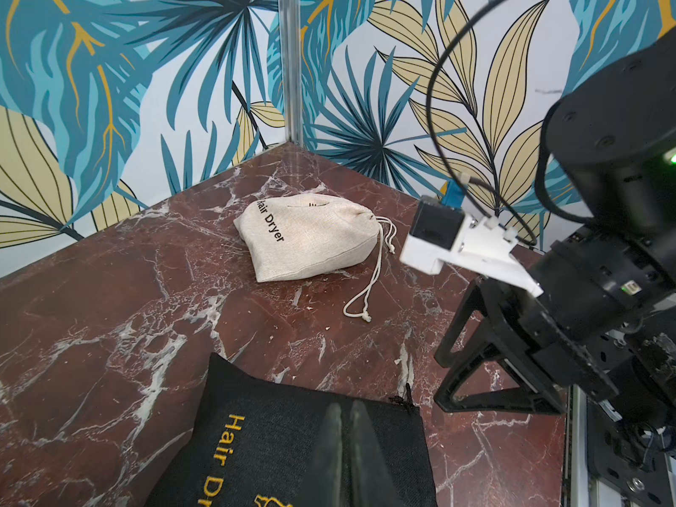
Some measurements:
Q: So how much further back is the spot at pixel (497, 204) than the spot at pixel (15, 350), then? Round it.
A: 26 cm.
Q: Figure out whether the spot at pixel (668, 90) or the spot at pixel (652, 385) is nearer the camera.
A: The spot at pixel (668, 90).
Q: i need the depth for the spot at pixel (10, 265)
Round it.
A: 43 cm.
Q: How far does the spot at pixel (45, 30) lie from the point of view of this shot? Round it.
A: 37 cm.
Q: Checking: how far is the spot at pixel (497, 204) from the spot at pixel (45, 30)? Round it.
A: 77 cm.
Q: For this image, determine the depth of the spot at pixel (450, 121). Round it.
A: 58 cm.
